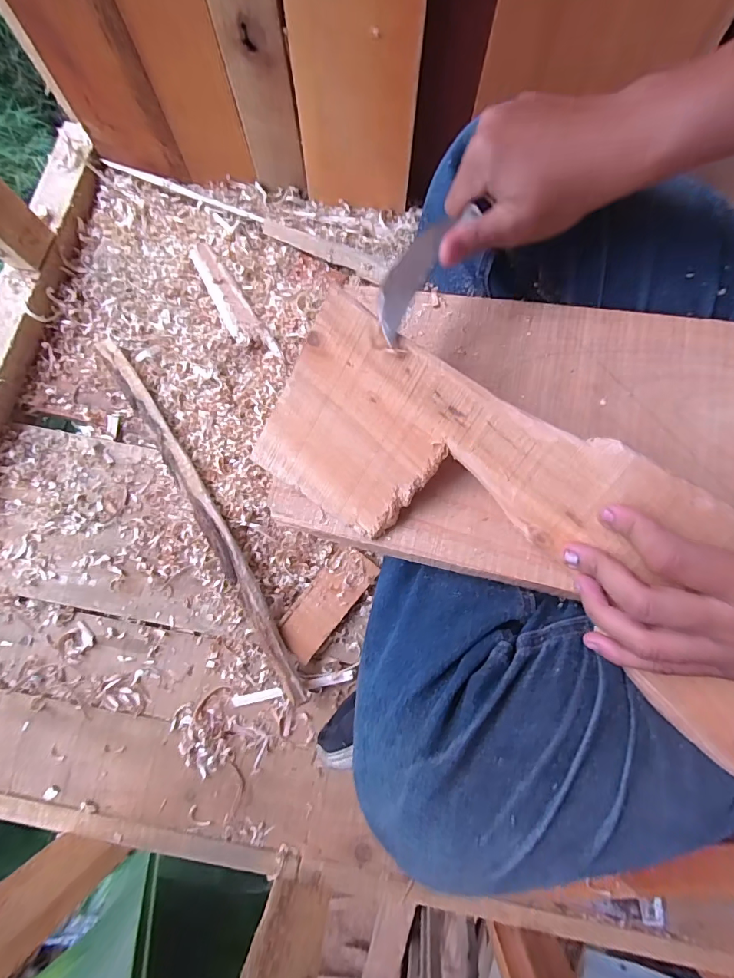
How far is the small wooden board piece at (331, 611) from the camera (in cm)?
44.3
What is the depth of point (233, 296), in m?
0.505
